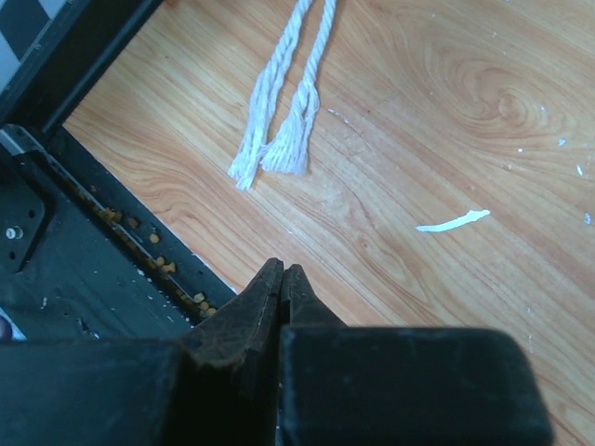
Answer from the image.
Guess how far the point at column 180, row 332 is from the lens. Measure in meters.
Its depth is about 0.256 meters.
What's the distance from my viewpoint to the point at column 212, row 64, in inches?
The point at column 212, row 64 sits about 9.1 inches away.
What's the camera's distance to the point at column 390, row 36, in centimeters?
Estimated at 19.3 centimeters.
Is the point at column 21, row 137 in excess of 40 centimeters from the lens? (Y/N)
N
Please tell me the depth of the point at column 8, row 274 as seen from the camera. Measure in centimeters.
That's 30.9 centimeters.
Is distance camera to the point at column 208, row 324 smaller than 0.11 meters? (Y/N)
Y
